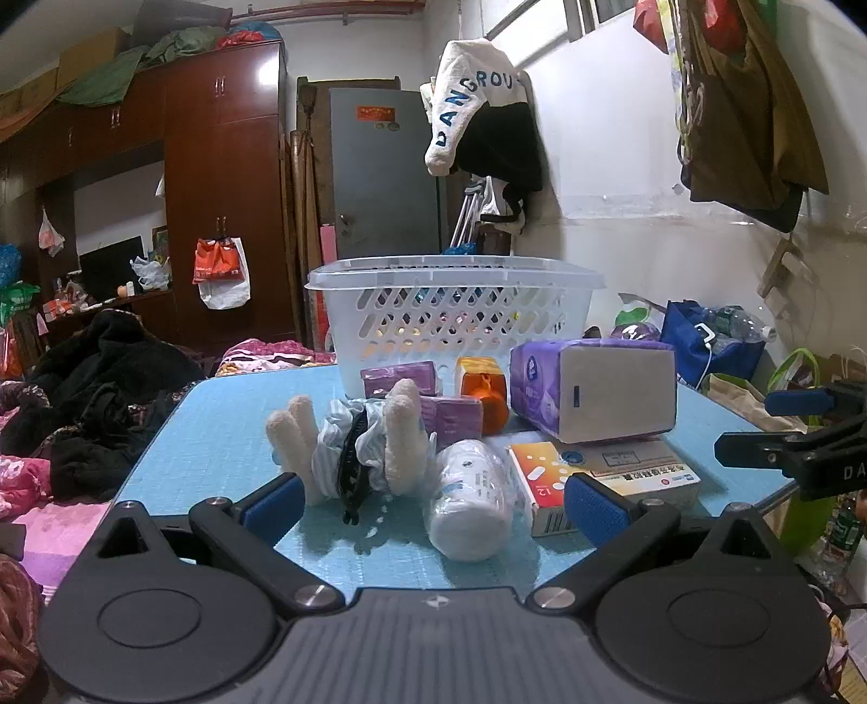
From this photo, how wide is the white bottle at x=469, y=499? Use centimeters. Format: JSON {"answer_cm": 4.3}
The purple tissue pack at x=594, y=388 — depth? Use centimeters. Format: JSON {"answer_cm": 24.5}
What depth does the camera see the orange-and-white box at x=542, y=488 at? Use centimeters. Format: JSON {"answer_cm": 22.3}
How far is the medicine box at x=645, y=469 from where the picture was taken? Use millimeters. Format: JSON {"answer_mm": 233}
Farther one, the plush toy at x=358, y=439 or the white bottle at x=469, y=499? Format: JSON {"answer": "plush toy"}
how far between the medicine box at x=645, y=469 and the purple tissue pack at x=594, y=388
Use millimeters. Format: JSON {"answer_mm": 64}
